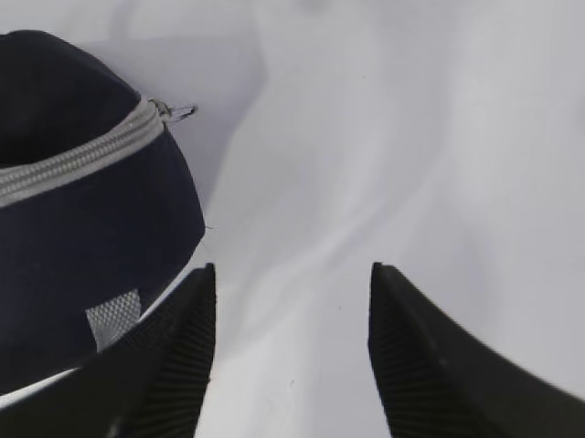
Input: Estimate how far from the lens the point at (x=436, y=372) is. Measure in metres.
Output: The point at (x=436, y=372) is at a depth of 0.07 m.
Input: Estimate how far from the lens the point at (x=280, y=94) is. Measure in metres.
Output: The point at (x=280, y=94) is at a depth of 0.35 m.
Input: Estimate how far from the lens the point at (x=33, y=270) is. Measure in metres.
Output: The point at (x=33, y=270) is at a depth of 0.16 m.
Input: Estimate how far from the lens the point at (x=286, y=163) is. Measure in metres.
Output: The point at (x=286, y=163) is at a depth of 0.35 m.
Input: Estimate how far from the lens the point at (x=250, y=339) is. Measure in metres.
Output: The point at (x=250, y=339) is at a depth of 0.34 m.
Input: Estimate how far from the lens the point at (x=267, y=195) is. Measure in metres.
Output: The point at (x=267, y=195) is at a depth of 0.35 m.
